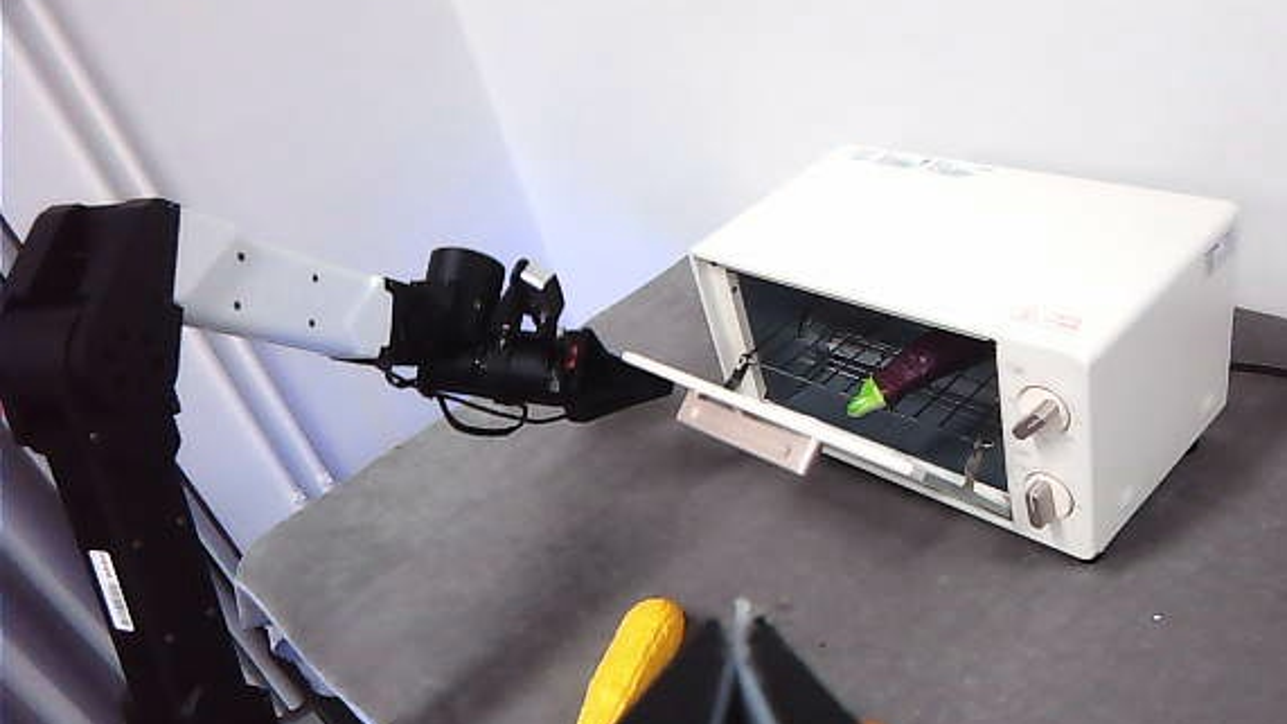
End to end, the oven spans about 42 centimeters.
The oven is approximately 27 centimeters in width.
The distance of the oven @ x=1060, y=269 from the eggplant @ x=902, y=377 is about 13 centimeters.
